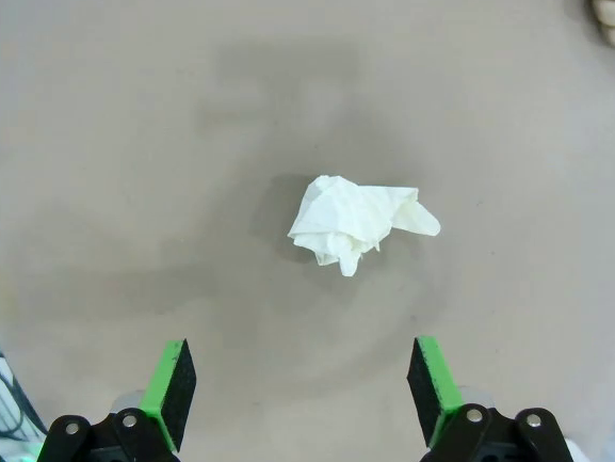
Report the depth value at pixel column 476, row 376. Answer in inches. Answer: about 10.7 inches
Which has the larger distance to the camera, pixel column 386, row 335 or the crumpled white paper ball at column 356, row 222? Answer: pixel column 386, row 335
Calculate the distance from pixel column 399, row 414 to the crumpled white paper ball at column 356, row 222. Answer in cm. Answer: about 17.3 centimeters
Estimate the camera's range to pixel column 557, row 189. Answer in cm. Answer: about 23.6 centimeters
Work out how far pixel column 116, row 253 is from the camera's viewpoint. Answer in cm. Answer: about 21.9 centimeters
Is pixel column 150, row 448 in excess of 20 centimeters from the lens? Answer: no
